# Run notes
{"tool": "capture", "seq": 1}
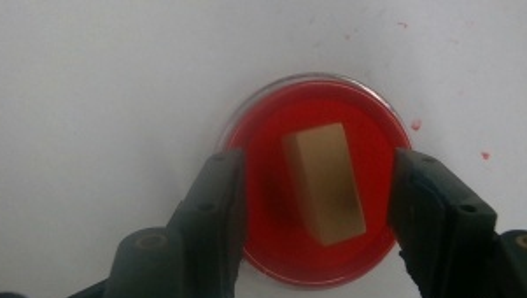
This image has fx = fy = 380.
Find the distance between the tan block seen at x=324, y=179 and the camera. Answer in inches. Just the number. 4.6
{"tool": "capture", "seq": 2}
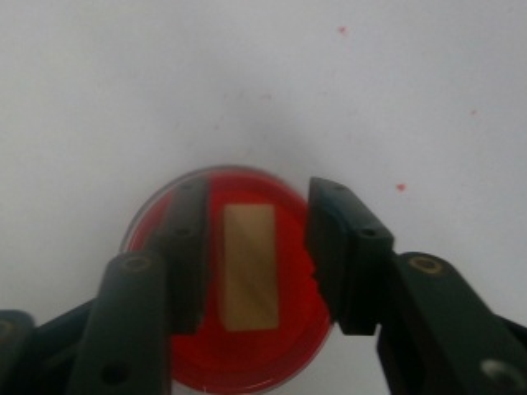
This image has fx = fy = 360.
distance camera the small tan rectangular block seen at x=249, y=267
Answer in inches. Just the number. 4.9
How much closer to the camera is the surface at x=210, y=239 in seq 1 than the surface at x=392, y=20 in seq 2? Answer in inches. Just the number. 4.0
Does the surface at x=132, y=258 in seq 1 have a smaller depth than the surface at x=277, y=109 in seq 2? Yes.
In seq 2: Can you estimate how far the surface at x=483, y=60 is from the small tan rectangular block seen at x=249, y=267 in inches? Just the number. 6.2
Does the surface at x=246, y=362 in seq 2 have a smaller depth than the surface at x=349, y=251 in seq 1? Yes.
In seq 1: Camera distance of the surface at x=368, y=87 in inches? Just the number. 6.2
